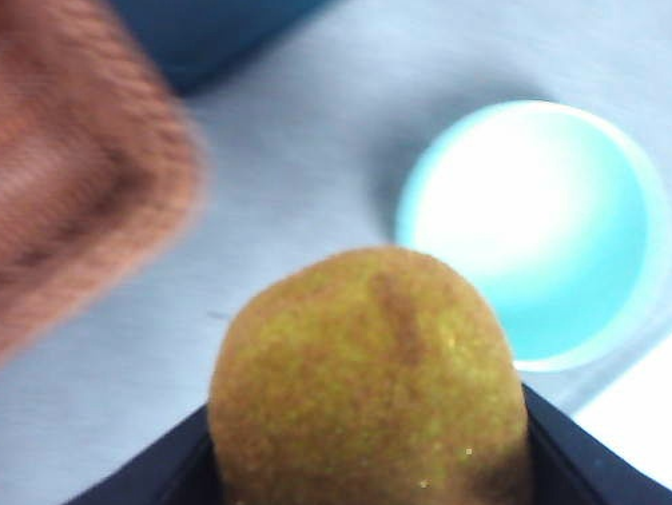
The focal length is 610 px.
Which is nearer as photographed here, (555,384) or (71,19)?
(71,19)

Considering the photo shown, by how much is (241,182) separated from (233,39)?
7.1 centimetres

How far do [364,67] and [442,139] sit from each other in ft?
0.183

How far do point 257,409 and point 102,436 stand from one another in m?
0.256

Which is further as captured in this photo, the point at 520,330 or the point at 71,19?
the point at 520,330

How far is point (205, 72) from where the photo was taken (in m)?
0.310

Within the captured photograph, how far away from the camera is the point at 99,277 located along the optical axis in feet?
0.817

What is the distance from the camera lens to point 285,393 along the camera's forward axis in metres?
0.086

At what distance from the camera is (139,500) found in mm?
83

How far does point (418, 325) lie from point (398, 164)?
9.26 inches

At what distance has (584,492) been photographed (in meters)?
0.080

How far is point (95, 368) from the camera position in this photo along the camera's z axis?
0.310 meters

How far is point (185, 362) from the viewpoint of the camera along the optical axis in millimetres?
313

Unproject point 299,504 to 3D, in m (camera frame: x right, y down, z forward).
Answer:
(-0.005, 0.035, 0.086)

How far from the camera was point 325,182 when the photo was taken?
12.45 inches

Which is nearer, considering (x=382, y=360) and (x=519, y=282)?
(x=382, y=360)

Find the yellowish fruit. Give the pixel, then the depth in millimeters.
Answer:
(369, 414), 85 millimeters

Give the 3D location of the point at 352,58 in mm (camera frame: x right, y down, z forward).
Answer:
(8, -101, 317)

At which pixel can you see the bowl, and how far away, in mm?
(541,226), 319 mm
